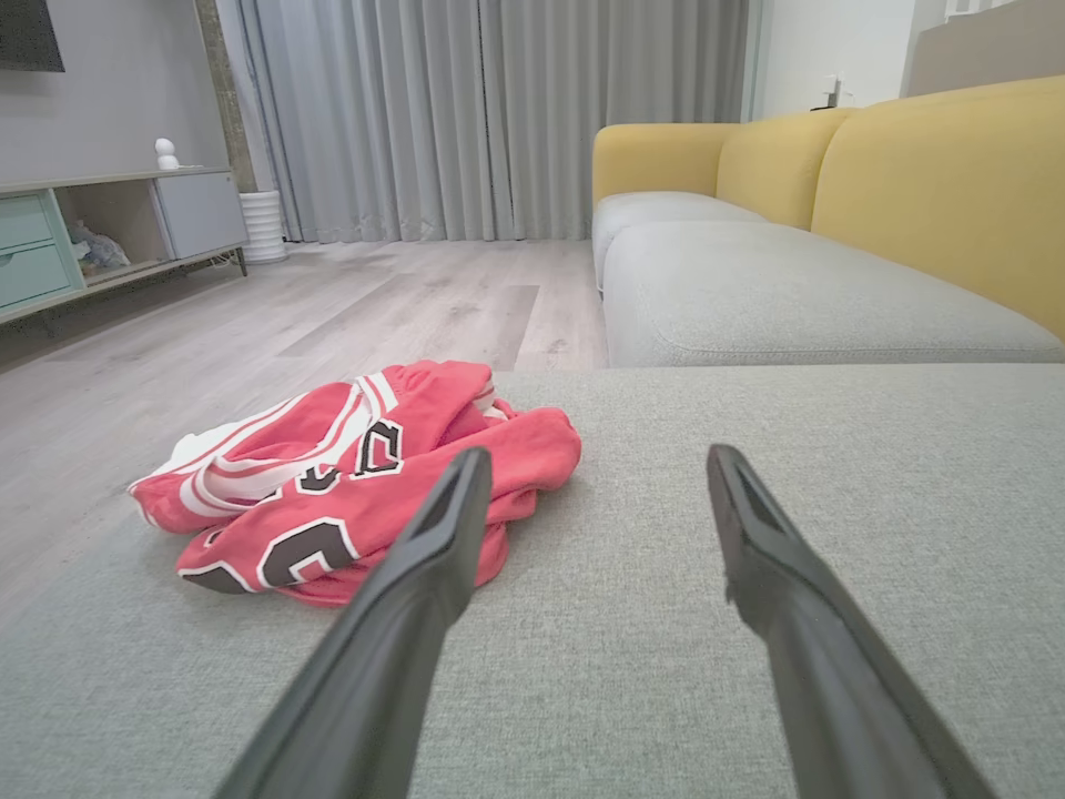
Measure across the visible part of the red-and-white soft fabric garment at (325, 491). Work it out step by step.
True size ≈ 21.1 cm
Edges: (147, 519), (580, 453)
Size in the image = √((580 - 147)² + (519 - 453)²) = 438 px
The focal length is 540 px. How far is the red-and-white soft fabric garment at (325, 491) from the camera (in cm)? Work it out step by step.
Distance from the camera = focal length × true size / size in the image = 540 × 21.1 / 438 = 26.0 cm
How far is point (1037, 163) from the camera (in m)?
0.784
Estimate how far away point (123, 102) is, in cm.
222.6
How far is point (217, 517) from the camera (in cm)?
24.0
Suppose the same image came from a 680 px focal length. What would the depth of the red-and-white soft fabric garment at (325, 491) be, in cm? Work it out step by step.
Distance from the camera = focal length × true size / size in the image = 680 × 21.1 / 438 = 32.8 cm
